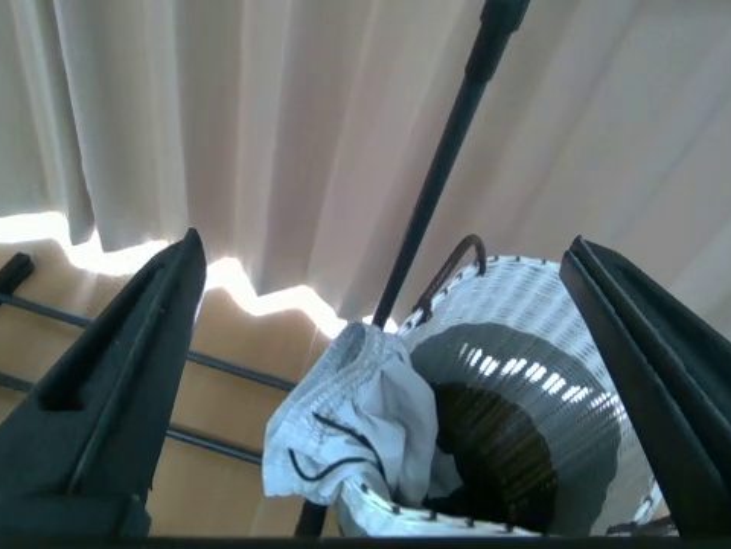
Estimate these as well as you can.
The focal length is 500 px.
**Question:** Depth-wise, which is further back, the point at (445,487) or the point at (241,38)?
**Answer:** the point at (445,487)

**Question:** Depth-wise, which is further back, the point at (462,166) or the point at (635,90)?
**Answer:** the point at (462,166)

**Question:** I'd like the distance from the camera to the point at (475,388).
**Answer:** 887 millimeters

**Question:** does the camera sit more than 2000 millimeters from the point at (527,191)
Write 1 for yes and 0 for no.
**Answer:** 0

